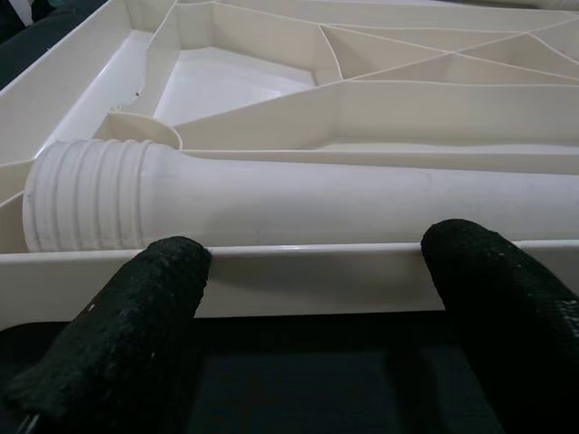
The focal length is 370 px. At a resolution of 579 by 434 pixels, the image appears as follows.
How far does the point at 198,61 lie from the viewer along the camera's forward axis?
267mm

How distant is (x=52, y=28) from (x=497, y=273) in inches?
14.94

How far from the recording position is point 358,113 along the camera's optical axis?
0.184 m

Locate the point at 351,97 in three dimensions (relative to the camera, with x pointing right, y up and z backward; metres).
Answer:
(0.028, 0.058, -0.179)

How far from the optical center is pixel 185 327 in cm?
8.0

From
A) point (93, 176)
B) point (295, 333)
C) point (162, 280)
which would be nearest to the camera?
point (162, 280)

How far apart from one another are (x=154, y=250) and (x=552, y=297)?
0.078 metres

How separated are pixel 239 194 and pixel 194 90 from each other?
0.152m

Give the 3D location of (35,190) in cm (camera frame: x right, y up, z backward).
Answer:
(-7.0, 0.7, -9.9)

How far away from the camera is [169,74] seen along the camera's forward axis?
0.248 m

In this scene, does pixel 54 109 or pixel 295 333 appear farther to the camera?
pixel 54 109

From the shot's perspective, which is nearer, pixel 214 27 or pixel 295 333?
pixel 295 333

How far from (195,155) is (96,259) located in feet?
0.153

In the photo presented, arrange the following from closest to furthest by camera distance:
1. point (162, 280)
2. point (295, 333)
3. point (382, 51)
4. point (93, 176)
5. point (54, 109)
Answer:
point (162, 280), point (93, 176), point (295, 333), point (54, 109), point (382, 51)

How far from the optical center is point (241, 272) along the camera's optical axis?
0.105m

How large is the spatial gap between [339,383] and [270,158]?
7.7 cm

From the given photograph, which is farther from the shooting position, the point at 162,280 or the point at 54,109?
the point at 54,109

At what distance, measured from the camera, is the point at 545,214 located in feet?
0.382

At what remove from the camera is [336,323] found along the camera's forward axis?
0.129 m

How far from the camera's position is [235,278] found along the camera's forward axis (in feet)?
0.351

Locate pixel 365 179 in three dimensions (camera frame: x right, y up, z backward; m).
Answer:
(0.023, 0.012, -0.115)

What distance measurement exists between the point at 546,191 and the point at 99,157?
139mm

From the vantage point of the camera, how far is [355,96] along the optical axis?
0.587 feet
